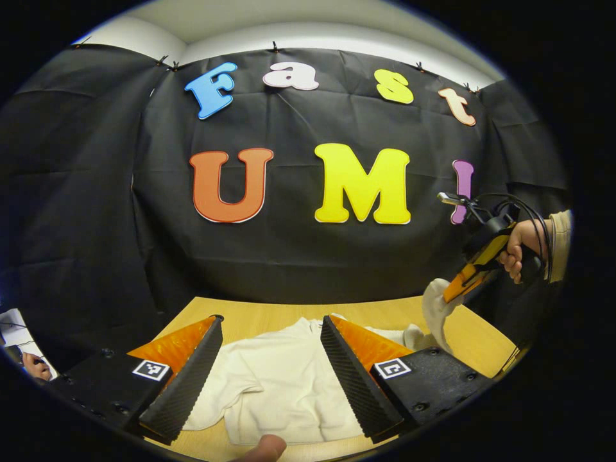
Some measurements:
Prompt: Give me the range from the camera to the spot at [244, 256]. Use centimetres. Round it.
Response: 64 centimetres

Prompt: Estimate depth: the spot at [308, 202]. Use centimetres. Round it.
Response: 63 centimetres

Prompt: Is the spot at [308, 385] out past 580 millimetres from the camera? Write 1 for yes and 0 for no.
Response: 0

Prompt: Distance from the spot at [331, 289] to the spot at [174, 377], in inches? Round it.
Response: 26 inches

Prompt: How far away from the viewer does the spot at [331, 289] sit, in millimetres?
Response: 680 millimetres

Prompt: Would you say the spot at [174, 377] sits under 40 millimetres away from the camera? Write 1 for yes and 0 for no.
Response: 0

